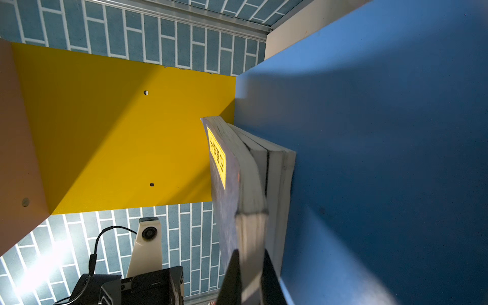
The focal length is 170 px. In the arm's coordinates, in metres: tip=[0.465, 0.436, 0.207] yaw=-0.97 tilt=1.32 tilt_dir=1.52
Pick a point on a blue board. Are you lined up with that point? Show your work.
Blue board: pixel (371, 97)
Spot straight below the gripper: (312, 249)
Gap right in the image ≈ 0.050 m
Gap up in the image ≈ 0.070 m
Image right, in the arm's axes = (cos(yaw), sin(yaw)) = (cos(-0.97), sin(-0.97)) = (0.565, -0.825)
Image up, in the arm's axes = (-sin(yaw), cos(yaw)) = (0.825, 0.565)
Move = gap right × image right + gap up × image up = 0.050 × (0.565, -0.825) + 0.070 × (0.825, 0.565) = (0.086, -0.002) m
New position = tip + move = (0.465, 0.436) + (0.086, -0.002) = (0.551, 0.434) m
Length of the move = √(0.086² + (-0.002)²) = 0.086 m
Lined up (within 0.02 m)? 0.086 ≥ 0.02, so no
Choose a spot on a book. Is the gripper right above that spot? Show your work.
Book: pixel (248, 199)
Spot straight below the gripper: (312, 249)
Gap right in the image ≈ 0.025 m, after correcting for the viewing angle (in raw pixels, the point is left of the landing spot)
Gap up in the image ≈ 0.030 m
Image right, in the arm's axes = (cos(yaw), sin(yaw)) = (cos(-0.97), sin(-0.97)) = (0.565, -0.825)
Image up, in the arm's axes = (-sin(yaw), cos(yaw)) = (0.825, 0.565)
Move = gap right × image right + gap up × image up = 0.025 × (0.565, -0.825) + 0.030 × (0.825, 0.565) = (0.039, -0.004) m
New position = tip + move = (0.465, 0.436) + (0.039, -0.004) = (0.504, 0.432) m
Length of the move = √(0.039² + (-0.004)²) = 0.039 m
Lined up (within 0.02 m)? 0.039 ≥ 0.02, so no
